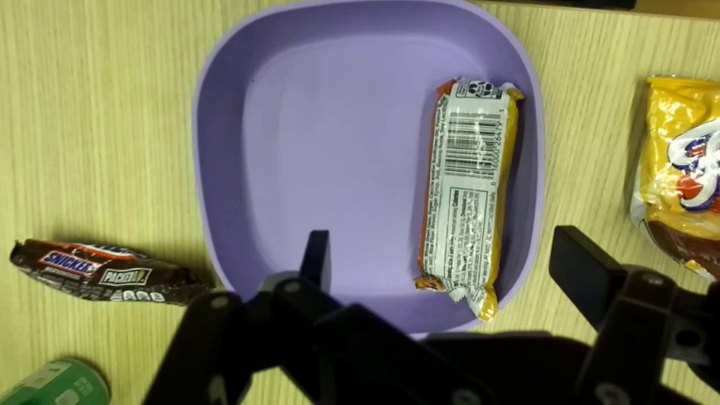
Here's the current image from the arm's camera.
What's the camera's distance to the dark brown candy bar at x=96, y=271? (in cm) Approx. 25.9cm.
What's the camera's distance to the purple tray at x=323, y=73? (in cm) Approx. 23.7cm.
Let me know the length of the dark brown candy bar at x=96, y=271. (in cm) Approx. 11.3cm.
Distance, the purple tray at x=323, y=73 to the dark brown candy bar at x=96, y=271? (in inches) Approx. 7.4in.
